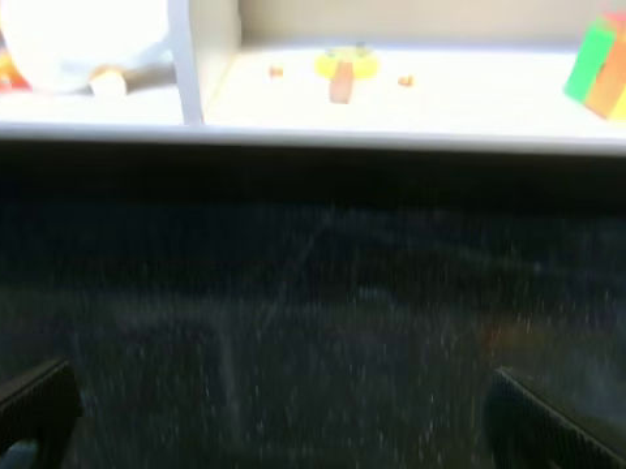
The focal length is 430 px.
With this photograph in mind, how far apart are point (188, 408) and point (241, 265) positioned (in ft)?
0.356

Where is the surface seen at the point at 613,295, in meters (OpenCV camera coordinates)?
(0.192, 0.039, 0.286)

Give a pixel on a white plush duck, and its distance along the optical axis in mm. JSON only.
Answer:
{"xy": [81, 41], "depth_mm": 258}

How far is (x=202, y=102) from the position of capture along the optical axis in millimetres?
265

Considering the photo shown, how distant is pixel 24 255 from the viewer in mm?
294

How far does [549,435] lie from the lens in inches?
3.03

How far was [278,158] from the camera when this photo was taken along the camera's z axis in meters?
0.408

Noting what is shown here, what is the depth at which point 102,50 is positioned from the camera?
0.263m

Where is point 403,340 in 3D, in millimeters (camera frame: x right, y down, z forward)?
(52, 62, 251)

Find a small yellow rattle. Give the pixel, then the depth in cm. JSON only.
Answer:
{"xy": [347, 65], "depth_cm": 32.8}

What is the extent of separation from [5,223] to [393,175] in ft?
1.080

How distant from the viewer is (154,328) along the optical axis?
0.814ft

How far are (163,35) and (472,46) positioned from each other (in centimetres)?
27.6

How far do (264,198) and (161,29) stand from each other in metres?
0.148

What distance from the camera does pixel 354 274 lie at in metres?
0.293

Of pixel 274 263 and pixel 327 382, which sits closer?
pixel 327 382

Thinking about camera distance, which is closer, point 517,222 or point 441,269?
point 441,269

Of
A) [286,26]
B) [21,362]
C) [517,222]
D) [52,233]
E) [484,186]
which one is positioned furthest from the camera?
[286,26]

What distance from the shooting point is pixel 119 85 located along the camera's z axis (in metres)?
0.283
